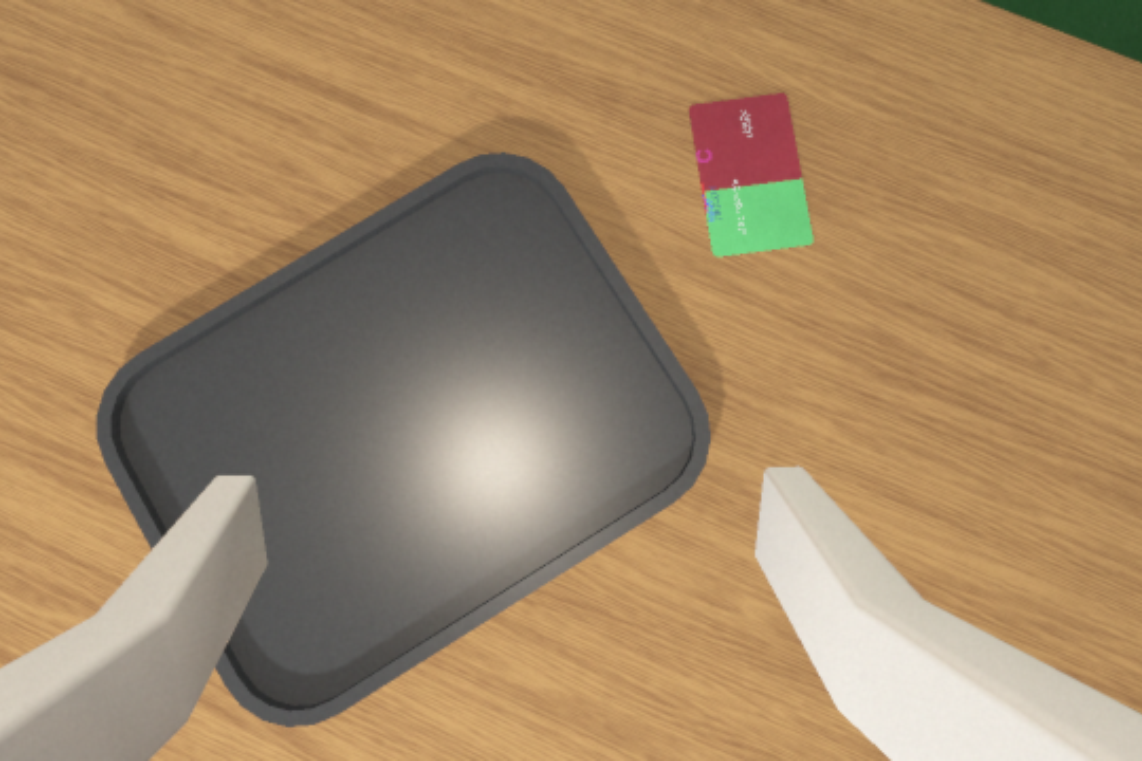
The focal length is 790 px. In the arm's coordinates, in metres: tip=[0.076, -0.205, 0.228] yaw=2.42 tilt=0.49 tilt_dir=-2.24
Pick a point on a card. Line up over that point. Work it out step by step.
Card: at (749, 174)
Going straight down, the gripper lands at: (530, 492)
Error right in the picture ~ 0.121 m
Error up in the picture ~ 0.165 m
Picture right, in the arm's axes = (cos(yaw), sin(yaw)) = (cos(2.42), sin(2.42)) = (-0.751, 0.661)
Picture up, in the arm's axes = (-sin(yaw), cos(yaw)) = (-0.661, -0.751)
Move = error right * picture right + error up * picture up = 0.121 * (-0.751, 0.661) + 0.165 * (-0.661, -0.751) = (-0.200, -0.044) m
New position = tip + move = (0.076, -0.205) + (-0.200, -0.044) = (-0.124, -0.249) m
Length of the move = sqrt((-0.200)**2 + (-0.044)**2) = 0.205 m
Lined up before the move (within 0.02 m)? 0.205 >= 0.02, so no
